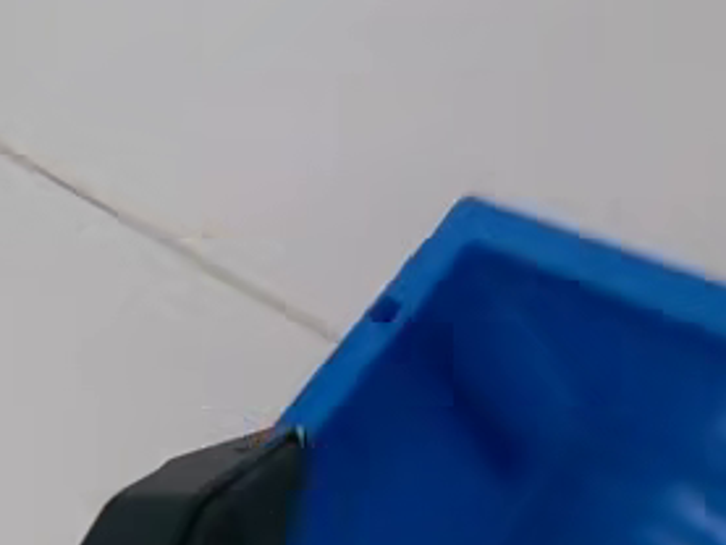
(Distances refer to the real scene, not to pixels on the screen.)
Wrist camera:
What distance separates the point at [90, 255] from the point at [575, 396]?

In the real scene, the point at [90, 255] and the point at [575, 396] are separated by 275 millimeters, point to point.

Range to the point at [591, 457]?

Looking through the camera, the point at [591, 457] is about 260 millimeters away.

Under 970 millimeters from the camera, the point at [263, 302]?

Yes

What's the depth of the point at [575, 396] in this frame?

From the lens, the point at [575, 396] is about 248 millimeters away.

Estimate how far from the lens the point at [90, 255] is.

The estimated depth of the point at [90, 255] from the camera is 465 millimeters.

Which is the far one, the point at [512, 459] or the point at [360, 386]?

For the point at [512, 459] versus the point at [360, 386], the deeper object is the point at [512, 459].

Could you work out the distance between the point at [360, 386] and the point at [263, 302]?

The distance of the point at [360, 386] from the point at [263, 302] is about 183 millimeters.

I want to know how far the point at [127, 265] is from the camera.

As far as I can tell, the point at [127, 265] is 447 millimeters from the camera.

